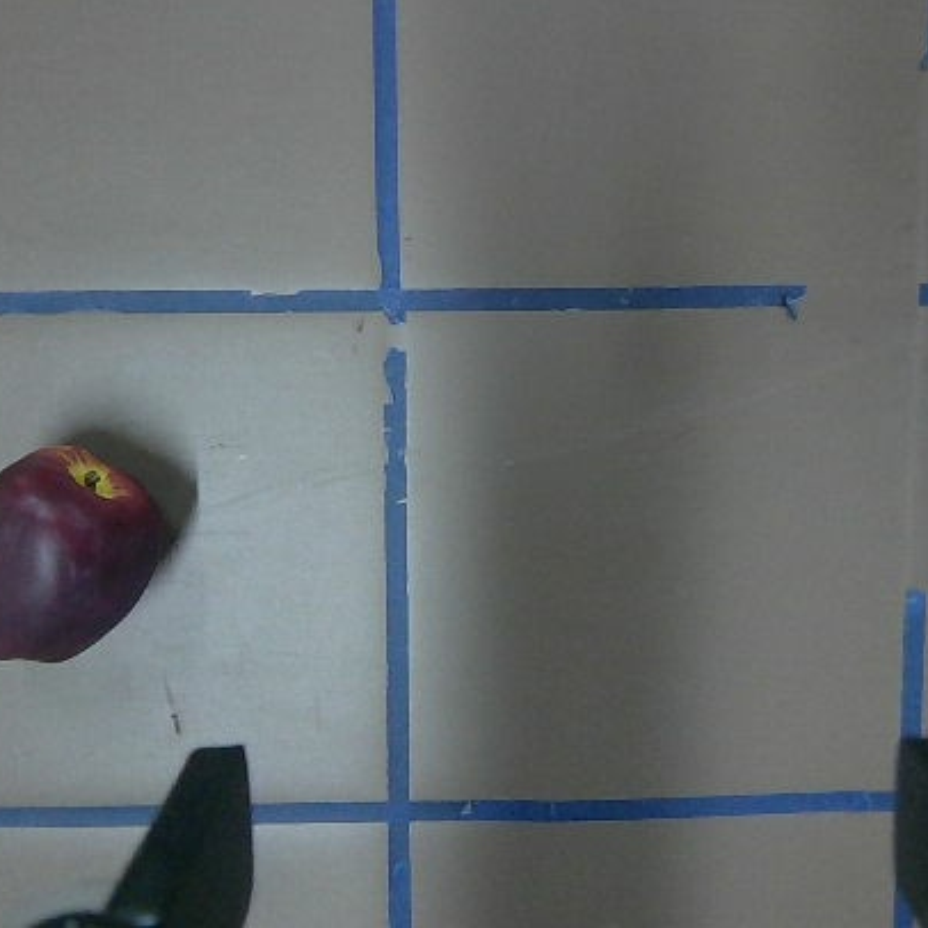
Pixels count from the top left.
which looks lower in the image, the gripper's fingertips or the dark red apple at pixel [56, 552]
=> the gripper's fingertips
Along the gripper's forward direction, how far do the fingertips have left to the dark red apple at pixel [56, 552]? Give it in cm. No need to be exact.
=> 25
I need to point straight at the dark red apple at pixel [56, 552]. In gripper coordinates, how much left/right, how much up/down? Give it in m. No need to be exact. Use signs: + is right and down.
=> (-0.18, 0.04)
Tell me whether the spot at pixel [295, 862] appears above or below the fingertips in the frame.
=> below
